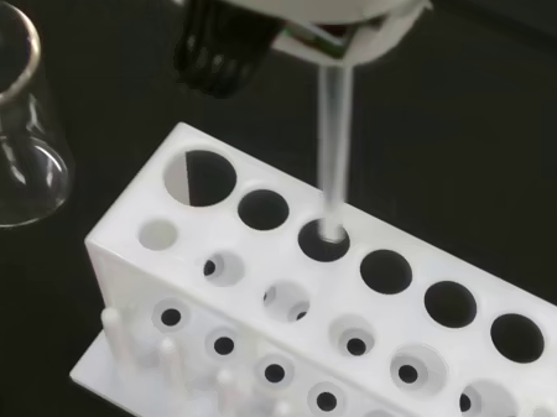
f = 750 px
**Question:** Which is closest to the camera between the spot at (261, 291) and the spot at (515, 78)?
1) the spot at (515, 78)
2) the spot at (261, 291)
**Answer:** 2

**Question:** The spot at (168, 204) to the spot at (469, 375), how far?
1) 8 cm
2) 25 cm
3) 14 cm
**Answer:** 3

**Question:** how much further back is the spot at (82, 81) compared to the spot at (168, 204)
1) 32 cm
2) 69 cm
3) 14 cm
4) 7 cm
**Answer:** 3

